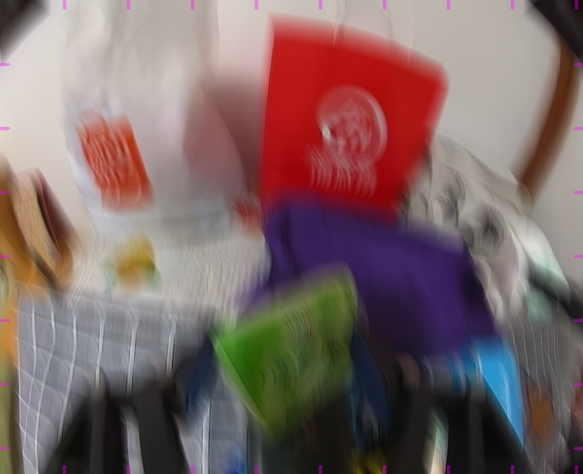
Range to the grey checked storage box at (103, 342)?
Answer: 179 millimeters
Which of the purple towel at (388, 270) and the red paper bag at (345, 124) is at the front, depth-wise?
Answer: the red paper bag
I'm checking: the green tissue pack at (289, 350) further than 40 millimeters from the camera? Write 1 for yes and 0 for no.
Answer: 1
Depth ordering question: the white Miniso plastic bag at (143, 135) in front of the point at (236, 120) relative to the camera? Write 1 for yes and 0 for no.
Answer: 1
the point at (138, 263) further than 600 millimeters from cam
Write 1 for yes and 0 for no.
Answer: 0
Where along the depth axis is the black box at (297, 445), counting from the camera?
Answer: 121 millimeters
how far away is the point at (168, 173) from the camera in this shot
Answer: 224 millimeters
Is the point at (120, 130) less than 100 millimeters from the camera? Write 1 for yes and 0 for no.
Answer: 0
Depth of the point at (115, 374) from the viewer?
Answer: 166 millimeters
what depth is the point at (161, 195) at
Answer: 242 millimeters
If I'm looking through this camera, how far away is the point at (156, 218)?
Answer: 268 millimeters
